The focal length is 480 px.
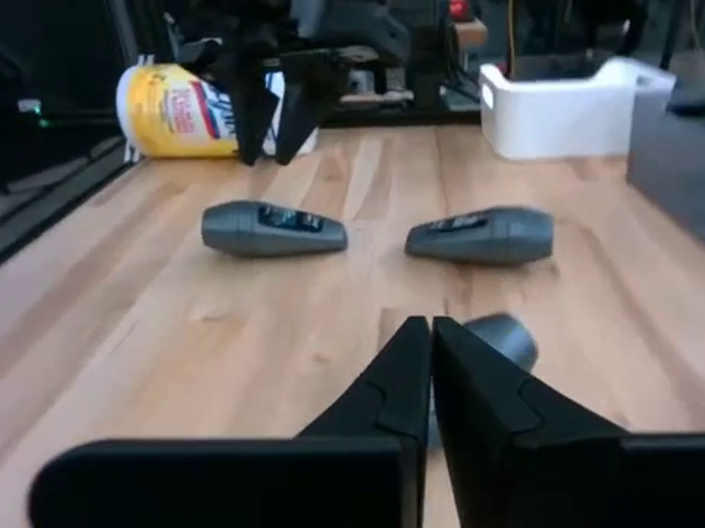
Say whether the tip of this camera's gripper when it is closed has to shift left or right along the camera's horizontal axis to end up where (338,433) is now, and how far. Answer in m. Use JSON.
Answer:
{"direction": "left", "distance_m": 0.021}

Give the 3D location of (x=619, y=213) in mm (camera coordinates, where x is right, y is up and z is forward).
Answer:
(239, 46, 408)

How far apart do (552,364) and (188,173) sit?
459 millimetres

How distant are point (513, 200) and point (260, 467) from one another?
1.477 ft

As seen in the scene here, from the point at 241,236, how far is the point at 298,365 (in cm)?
12.8

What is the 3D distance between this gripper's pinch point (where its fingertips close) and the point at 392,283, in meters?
0.242

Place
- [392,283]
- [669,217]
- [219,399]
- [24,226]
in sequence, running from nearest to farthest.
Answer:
1. [219,399]
2. [392,283]
3. [669,217]
4. [24,226]

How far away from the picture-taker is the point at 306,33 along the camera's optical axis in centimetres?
32.4

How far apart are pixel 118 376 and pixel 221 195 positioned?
0.838 feet

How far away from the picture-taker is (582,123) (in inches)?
19.46

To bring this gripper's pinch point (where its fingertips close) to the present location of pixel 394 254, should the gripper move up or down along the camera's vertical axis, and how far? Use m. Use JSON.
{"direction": "up", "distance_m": 0.025}

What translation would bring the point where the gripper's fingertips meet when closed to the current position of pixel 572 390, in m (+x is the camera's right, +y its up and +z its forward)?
(0.099, -0.051, 0.141)

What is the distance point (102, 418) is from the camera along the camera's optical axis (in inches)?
10.49

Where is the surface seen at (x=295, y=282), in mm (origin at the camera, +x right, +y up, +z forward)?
(-41, -14, 362)

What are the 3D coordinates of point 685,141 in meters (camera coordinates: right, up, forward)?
(0.266, 0.098, 0.357)

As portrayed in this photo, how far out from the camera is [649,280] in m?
0.323

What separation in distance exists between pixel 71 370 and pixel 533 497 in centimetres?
31.5

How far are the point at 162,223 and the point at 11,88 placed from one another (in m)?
0.448

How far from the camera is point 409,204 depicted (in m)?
0.456

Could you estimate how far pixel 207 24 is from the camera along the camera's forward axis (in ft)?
1.176

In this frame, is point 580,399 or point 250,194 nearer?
point 580,399

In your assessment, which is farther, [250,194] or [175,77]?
[175,77]

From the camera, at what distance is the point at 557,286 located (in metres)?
0.328

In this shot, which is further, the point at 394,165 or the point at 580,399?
the point at 394,165

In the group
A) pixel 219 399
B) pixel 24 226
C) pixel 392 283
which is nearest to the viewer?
pixel 219 399

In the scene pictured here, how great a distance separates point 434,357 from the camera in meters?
0.089

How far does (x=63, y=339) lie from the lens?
32.6 centimetres
